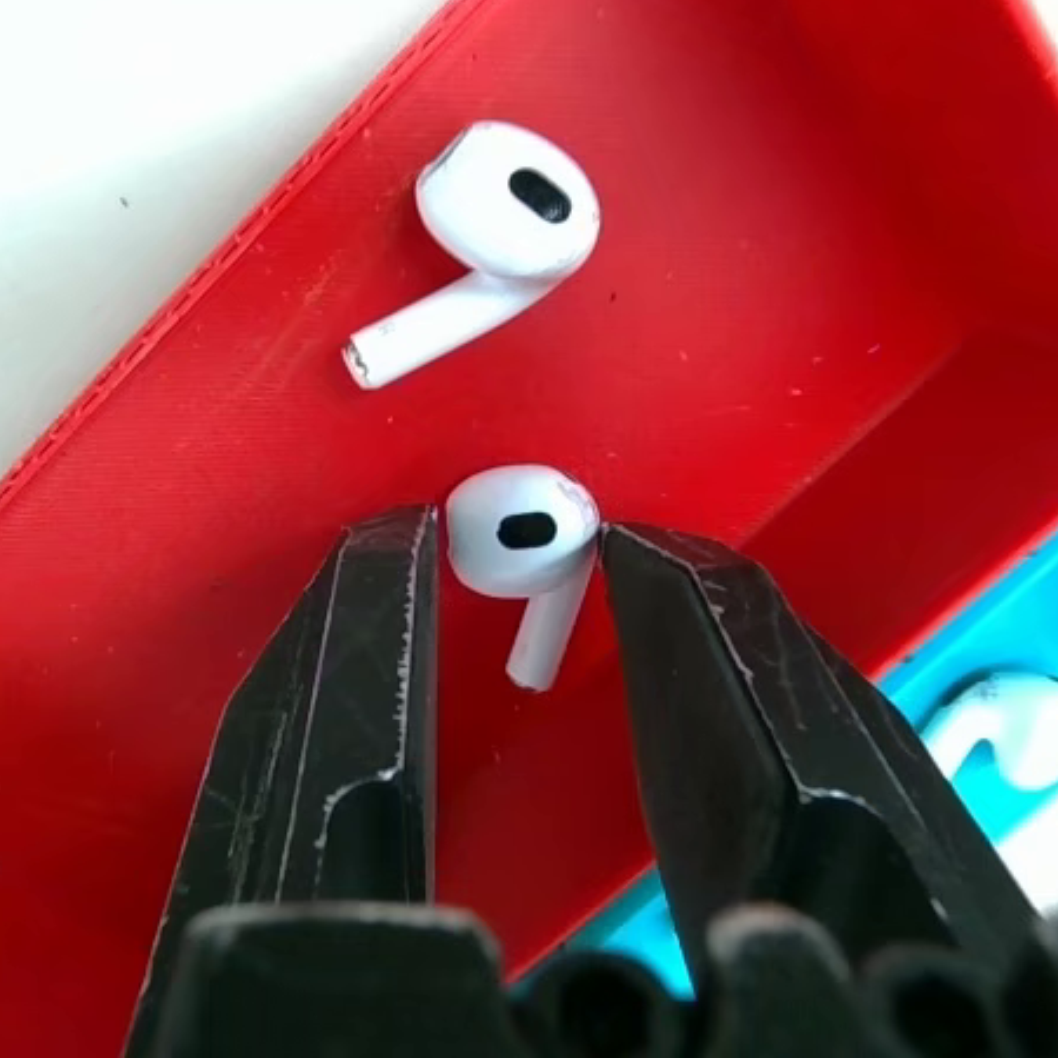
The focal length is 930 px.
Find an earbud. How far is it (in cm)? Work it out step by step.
Position in the image: (506, 201)
Endpoints: (349, 369), (565, 153)
Size in the image = √((565 − 349)² + (369 − 153)²) = 305 px
Physical size ≈ 3.0 cm
Distance from the camera = focal length × physical size / size in the image = 930 × 3.0 / 305 = 9.1 cm
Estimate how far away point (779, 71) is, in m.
0.096
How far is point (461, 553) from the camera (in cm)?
10.6
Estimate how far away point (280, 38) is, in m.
0.090
